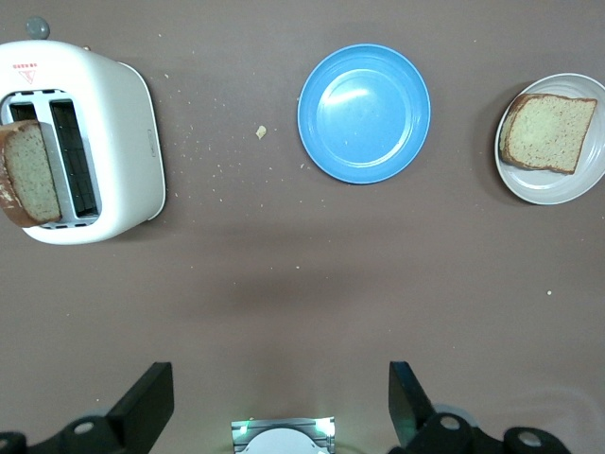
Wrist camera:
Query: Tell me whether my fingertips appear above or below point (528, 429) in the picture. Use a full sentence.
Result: In the picture, the fingertips are above point (528, 429).
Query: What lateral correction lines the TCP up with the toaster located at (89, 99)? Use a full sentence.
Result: Centering the tool tip on the toaster calls for a sideways translation of 223 mm left.
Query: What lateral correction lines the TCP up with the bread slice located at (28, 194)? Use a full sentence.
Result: Centering the tool tip on the bread slice located at (28, 194) calls for a sideways translation of 270 mm left.
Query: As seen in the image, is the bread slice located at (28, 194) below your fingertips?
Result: No.
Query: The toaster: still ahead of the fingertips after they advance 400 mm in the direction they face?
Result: no
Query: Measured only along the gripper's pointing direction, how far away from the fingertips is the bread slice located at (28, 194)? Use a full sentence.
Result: The forward distance from the fingertips along the gripper's pointing direction to the bread slice located at (28, 194) is 211 mm.
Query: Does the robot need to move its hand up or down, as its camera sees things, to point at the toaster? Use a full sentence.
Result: Aiming the end effector at the toaster requires, in the camera image, a move up.
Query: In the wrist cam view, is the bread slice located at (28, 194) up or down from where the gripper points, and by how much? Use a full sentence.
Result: In the eye-in-hand camera, the up/down gap between the gripper's aim and the bread slice located at (28, 194) is 81 mm up.
